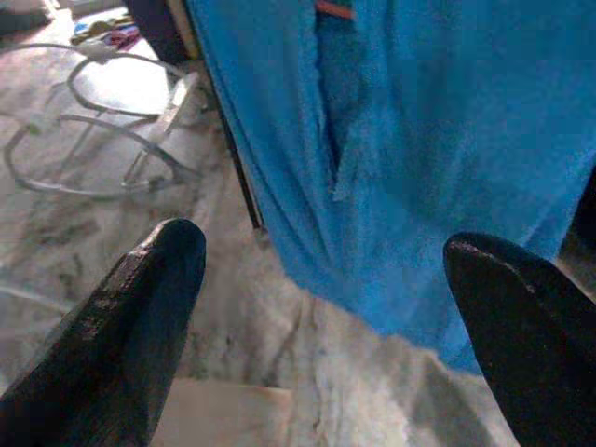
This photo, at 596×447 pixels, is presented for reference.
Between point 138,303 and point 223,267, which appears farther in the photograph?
point 223,267

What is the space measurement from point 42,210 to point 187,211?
0.45 m

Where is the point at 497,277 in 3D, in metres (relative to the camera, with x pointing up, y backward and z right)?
(-0.011, -0.079, 0.042)

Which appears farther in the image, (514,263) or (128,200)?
(128,200)

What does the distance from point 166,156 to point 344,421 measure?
73.9 cm

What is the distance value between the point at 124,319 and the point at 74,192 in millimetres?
1233

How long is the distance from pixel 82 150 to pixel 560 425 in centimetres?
144.7

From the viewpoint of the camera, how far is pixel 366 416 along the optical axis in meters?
0.68

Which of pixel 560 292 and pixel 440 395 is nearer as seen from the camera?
pixel 560 292

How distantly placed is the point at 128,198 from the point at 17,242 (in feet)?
1.02

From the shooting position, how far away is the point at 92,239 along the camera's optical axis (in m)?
1.00

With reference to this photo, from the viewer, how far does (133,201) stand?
1080mm

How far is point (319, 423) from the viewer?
0.68 metres

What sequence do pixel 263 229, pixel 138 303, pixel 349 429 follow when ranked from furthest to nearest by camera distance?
pixel 263 229 > pixel 349 429 > pixel 138 303

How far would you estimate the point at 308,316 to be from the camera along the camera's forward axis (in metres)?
0.81

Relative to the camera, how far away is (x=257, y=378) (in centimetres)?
74.5

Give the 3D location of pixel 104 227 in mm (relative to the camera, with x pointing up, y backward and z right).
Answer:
(-12, -1027, -536)

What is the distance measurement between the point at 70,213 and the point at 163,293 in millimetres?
1189

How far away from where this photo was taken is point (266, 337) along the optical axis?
2.605ft

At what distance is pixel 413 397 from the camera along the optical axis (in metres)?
0.69

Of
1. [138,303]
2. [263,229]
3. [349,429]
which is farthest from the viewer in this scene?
[263,229]

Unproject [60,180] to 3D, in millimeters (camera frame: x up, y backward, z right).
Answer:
(135, -1169, -751)

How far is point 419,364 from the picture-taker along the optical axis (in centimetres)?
72.2
